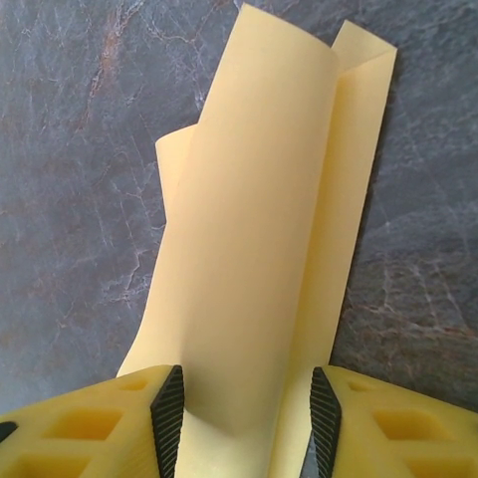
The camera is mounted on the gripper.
Q: how much do we translate the arm in the plane normal to the approach direction to target the paper at x=263, y=229
Measure in centimeters. Reply in plain English.
A: 0.3 centimetres to the right and 3.6 centimetres up, then it's aligned.
Q: how far ahead along the gripper direction is the paper at x=263, y=229
Measure in centimeters. Reply in plain English.
A: Close to 0.9 centimetres.
